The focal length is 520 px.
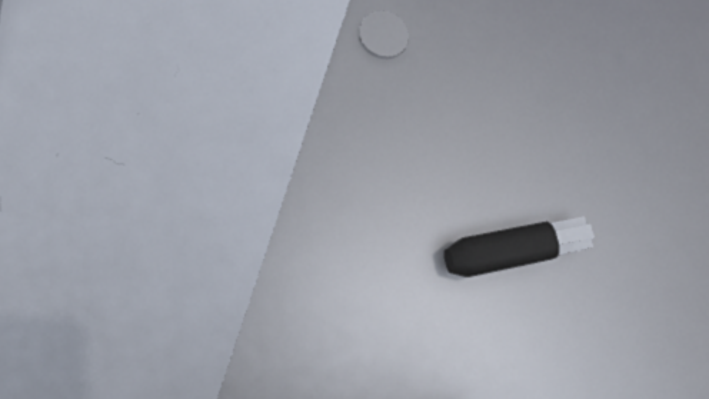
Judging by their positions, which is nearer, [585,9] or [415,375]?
[415,375]

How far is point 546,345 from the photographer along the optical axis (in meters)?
0.183

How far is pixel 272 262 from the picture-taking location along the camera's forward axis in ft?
0.581

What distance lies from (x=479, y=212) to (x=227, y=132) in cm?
9.5

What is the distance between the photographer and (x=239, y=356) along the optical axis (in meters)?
0.168

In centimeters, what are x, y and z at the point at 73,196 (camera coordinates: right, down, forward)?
(-9.0, -0.1, 17.2)

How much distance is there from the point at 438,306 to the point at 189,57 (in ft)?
0.409

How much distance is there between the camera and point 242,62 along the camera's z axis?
19.2cm

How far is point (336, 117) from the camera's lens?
0.634 feet

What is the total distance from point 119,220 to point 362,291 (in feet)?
0.272

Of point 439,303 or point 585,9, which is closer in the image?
point 439,303

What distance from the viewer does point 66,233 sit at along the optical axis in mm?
169

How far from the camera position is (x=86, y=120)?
17.9cm

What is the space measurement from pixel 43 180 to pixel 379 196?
0.110m

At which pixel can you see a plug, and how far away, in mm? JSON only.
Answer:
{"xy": [516, 246], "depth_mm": 176}

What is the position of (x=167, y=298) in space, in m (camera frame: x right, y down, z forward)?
(-0.059, 0.032, 0.168)

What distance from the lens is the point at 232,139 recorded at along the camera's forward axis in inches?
7.24
